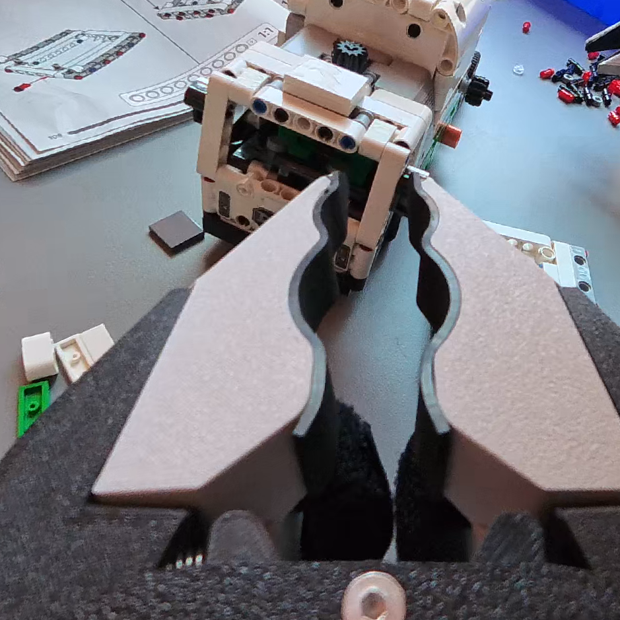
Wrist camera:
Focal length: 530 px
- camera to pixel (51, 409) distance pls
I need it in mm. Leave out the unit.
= 82
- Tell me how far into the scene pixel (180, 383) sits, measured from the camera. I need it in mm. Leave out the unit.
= 83
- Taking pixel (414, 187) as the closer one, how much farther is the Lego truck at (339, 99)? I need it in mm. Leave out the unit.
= 43
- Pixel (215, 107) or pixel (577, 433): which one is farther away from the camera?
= pixel (215, 107)
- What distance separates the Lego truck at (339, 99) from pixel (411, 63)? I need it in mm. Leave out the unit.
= 48
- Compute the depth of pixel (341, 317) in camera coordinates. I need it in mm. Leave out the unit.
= 213
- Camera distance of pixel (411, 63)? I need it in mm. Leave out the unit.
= 190
